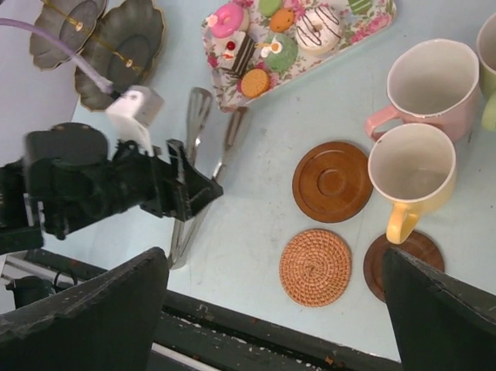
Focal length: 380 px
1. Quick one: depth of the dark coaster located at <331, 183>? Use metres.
approximately 0.497 metres
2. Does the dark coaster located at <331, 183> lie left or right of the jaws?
right
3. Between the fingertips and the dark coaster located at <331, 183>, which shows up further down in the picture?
the fingertips
